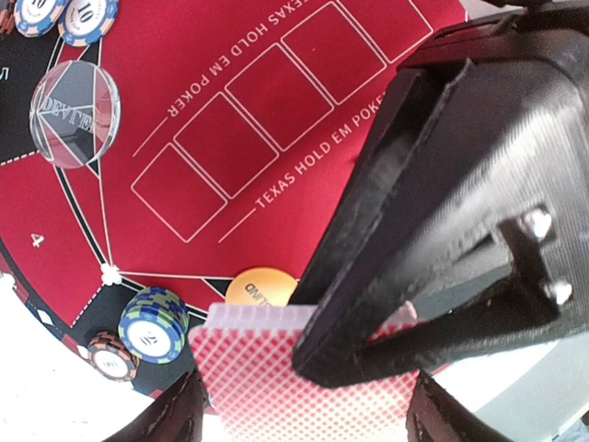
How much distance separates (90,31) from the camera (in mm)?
118

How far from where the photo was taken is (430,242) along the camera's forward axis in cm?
4.6

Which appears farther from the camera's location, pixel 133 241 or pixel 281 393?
pixel 133 241

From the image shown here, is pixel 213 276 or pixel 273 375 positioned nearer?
pixel 273 375

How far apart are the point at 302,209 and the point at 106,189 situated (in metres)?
0.11

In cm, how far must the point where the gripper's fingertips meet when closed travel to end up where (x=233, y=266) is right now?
9.8

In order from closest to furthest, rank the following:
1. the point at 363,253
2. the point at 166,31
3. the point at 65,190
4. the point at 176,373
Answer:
the point at 363,253 → the point at 166,31 → the point at 65,190 → the point at 176,373

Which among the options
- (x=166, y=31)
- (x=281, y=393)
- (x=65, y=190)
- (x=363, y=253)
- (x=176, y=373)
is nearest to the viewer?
(x=363, y=253)

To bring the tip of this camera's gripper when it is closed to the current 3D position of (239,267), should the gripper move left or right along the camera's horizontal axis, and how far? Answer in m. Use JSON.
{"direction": "left", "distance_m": 0.036}

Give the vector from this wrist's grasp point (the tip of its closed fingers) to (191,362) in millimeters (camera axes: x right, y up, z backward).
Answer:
(-79, -44, -108)

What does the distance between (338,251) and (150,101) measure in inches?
5.04

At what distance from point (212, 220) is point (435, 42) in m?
0.14

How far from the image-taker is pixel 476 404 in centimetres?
26.9

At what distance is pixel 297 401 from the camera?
0.272 ft

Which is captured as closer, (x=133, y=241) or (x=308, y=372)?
(x=308, y=372)

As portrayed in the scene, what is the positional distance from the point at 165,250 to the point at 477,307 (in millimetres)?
160

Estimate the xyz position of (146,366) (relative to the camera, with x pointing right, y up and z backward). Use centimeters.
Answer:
(-11.7, -10.6, -20.1)

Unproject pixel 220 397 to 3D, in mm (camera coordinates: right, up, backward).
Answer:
(-25, -52, -84)

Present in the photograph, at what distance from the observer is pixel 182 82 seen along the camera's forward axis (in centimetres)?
13.9

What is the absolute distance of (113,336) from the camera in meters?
0.18

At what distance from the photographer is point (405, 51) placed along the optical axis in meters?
0.14

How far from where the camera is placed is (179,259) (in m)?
0.17

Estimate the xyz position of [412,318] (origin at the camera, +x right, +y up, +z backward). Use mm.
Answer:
(30, -24, -76)

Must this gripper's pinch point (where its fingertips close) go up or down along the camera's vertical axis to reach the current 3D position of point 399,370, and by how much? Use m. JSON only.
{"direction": "up", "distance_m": 0.018}

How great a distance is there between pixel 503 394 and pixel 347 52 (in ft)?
1.24

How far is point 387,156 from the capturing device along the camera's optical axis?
0.07m
